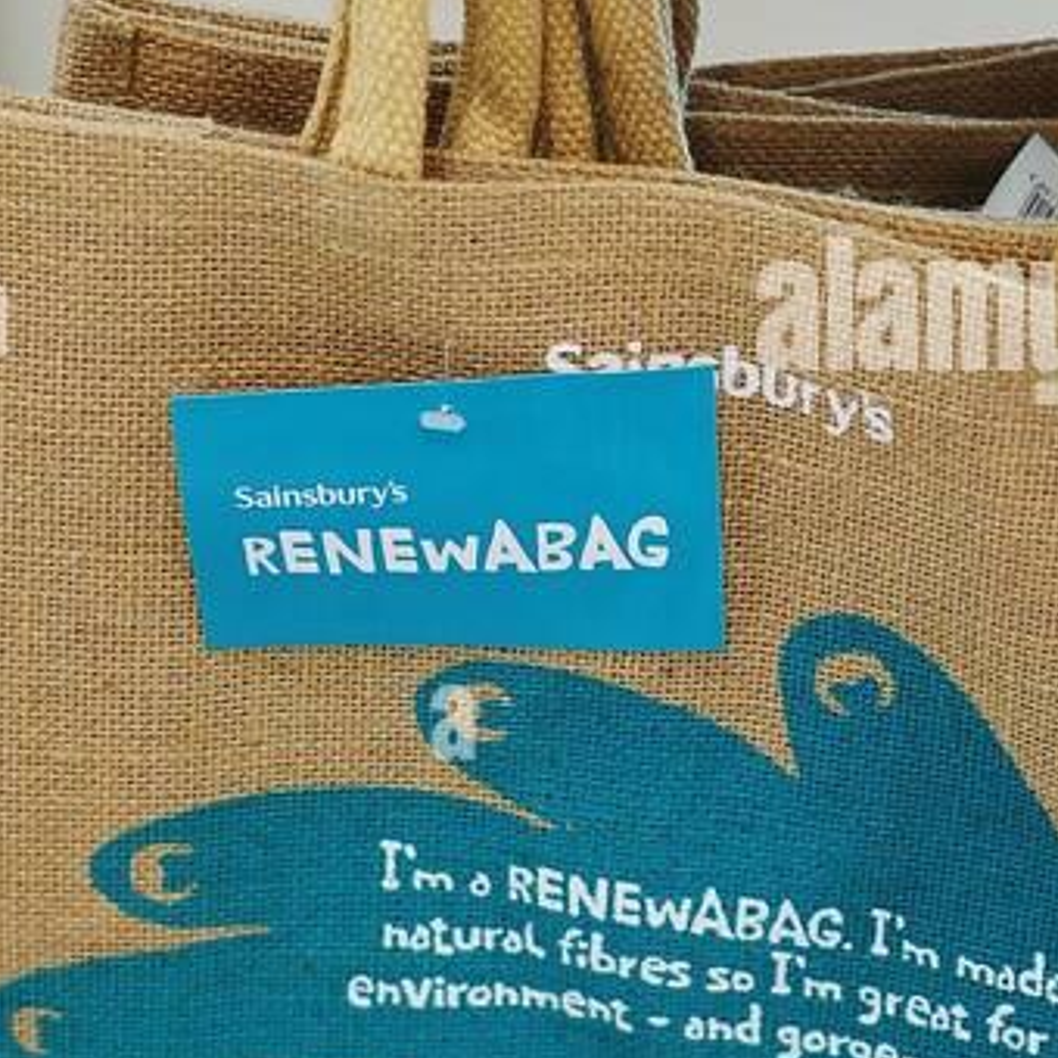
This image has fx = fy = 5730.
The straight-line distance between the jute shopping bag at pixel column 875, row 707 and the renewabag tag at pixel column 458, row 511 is 0.10 m.
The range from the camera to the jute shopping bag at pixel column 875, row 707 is 1.25 m.
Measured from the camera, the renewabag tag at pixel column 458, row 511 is 1.24 m away.
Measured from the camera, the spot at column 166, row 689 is 1.27 m away.
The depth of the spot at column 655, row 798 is 1.27 m.
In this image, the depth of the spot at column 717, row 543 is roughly 1.24 m.
